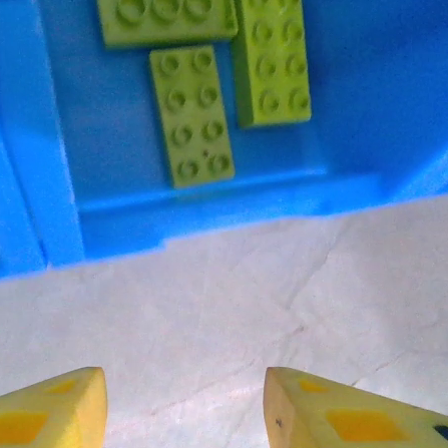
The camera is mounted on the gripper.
<question>the move, not forward, that aims the claw at the lime green lego brick near (132, 22), in cm? Round it. Answer in a sentence.</question>
<answer>Adjust 2 cm to the left and 8 cm up.</answer>
<question>What forward advance puts the fingertips level with the lime green lego brick near (132, 22), in cm? Round it. Tell me briefly.</question>
<answer>Something like 13 cm.</answer>
